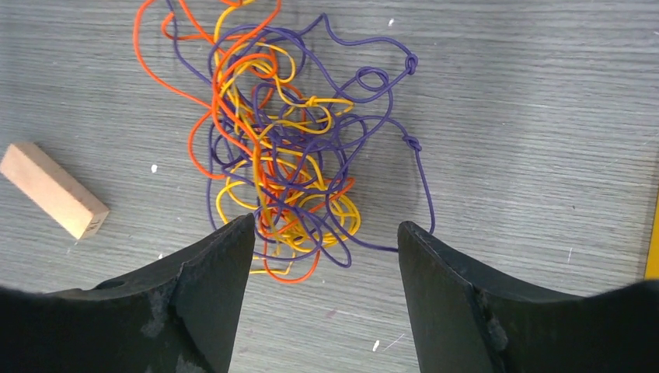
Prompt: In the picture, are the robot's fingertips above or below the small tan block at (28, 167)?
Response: The robot's fingertips appear below the small tan block at (28, 167) in the picture.

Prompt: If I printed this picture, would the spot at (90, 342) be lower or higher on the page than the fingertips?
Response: In the picture, the spot at (90, 342) appears lower than the fingertips.

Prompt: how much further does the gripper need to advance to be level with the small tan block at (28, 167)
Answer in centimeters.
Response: Something like 6.9 centimeters.

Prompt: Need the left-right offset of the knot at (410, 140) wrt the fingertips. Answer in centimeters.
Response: Just about 4.7 centimeters to the right.

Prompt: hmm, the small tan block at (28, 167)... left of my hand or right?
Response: Should be left.

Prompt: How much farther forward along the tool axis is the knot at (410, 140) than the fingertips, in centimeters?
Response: About 5.8 centimeters along the axis.

